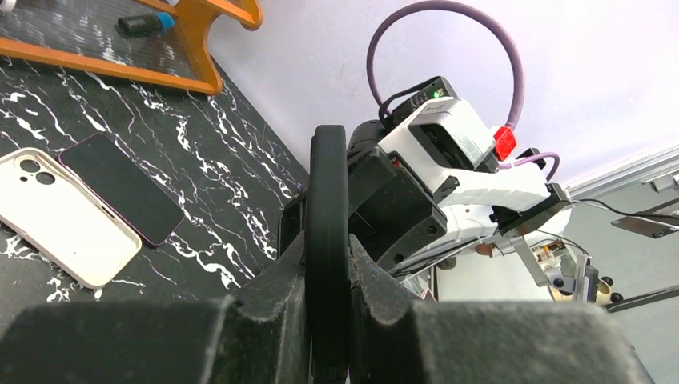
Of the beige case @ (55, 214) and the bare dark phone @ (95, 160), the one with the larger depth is the bare dark phone.
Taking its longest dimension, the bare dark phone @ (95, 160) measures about 14.5 cm.
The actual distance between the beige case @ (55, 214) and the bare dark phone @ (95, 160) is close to 8.4 cm.
